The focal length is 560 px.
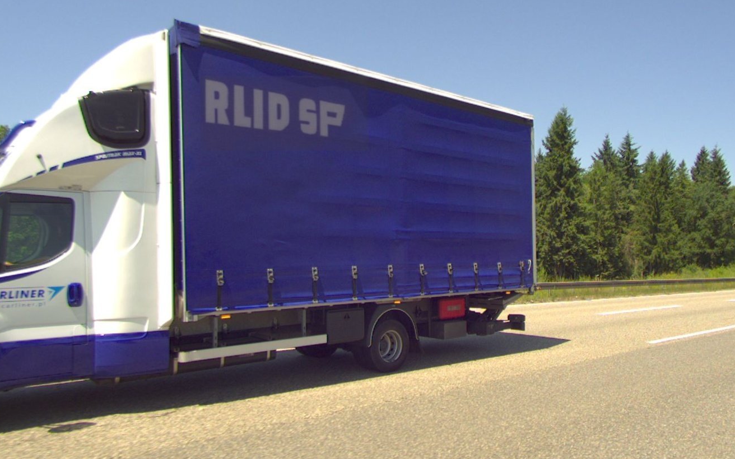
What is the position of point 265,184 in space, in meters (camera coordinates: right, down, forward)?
(-1.15, -0.48, 6.34)

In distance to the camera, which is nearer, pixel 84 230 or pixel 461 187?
pixel 84 230

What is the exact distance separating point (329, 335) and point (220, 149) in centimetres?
250

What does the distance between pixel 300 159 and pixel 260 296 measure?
5.31 feet

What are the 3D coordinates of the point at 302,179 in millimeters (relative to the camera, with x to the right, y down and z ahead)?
(-761, -561, 6670)

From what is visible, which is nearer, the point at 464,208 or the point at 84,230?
the point at 84,230

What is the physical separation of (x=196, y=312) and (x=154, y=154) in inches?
64.1

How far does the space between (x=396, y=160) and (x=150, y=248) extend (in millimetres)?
3404

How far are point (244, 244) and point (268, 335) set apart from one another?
136 cm

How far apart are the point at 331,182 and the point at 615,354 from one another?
5.72 meters

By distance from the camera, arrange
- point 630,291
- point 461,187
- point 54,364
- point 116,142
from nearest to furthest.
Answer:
point 54,364 < point 116,142 < point 461,187 < point 630,291

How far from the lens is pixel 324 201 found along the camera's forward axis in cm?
685

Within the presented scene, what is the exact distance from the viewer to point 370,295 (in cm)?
725

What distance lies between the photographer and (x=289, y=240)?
255 inches

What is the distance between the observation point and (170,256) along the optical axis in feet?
19.3

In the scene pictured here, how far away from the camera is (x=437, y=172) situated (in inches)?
323

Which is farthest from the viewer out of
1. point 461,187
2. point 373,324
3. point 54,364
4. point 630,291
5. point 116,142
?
point 630,291

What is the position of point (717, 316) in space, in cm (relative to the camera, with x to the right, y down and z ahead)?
(1020, 243, 1580)

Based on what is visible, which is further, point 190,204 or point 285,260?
point 285,260

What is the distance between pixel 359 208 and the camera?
23.7 feet

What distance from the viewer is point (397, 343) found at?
25.5 feet

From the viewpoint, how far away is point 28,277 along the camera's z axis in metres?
5.16

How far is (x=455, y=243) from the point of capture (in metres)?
8.35
